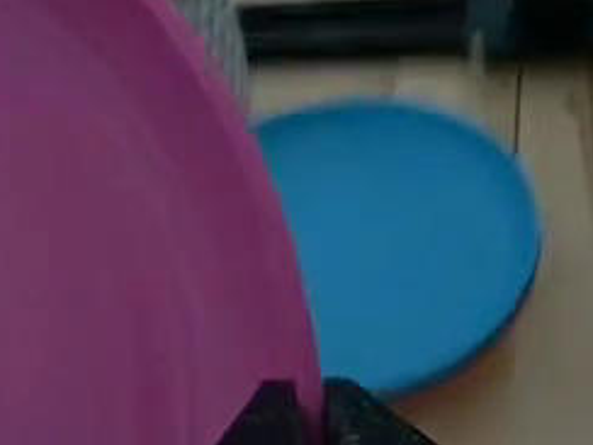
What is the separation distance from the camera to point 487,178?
404 mm

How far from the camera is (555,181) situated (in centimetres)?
52.8

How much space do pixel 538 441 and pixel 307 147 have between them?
0.641 ft

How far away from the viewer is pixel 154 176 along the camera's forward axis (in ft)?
0.415

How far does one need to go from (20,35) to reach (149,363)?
0.059 meters

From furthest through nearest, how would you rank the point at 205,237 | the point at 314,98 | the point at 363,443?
the point at 314,98 > the point at 205,237 > the point at 363,443

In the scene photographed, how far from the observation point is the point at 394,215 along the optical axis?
1.343ft

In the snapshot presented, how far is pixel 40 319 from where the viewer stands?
0.132 meters

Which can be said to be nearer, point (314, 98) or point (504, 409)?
point (504, 409)

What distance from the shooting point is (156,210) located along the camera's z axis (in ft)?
0.416

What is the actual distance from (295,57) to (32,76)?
55.7 centimetres

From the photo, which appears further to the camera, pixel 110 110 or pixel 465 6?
pixel 465 6

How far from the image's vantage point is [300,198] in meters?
0.427

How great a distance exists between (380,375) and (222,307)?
0.796ft

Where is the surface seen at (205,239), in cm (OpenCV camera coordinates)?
(-1.4, 0.3, 12.2)

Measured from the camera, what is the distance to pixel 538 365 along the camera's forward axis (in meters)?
0.430

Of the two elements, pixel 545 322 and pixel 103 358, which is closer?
pixel 103 358

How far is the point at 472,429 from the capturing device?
0.408m

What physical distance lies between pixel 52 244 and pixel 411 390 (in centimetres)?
24.4

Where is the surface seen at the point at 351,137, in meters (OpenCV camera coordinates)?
(0.029, -0.046, 0.438)

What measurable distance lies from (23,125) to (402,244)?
0.285 meters

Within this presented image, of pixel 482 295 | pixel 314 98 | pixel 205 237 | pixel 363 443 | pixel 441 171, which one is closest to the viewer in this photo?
pixel 363 443

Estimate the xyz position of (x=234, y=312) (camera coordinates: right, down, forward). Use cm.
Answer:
(-1.0, 1.4, 11.8)
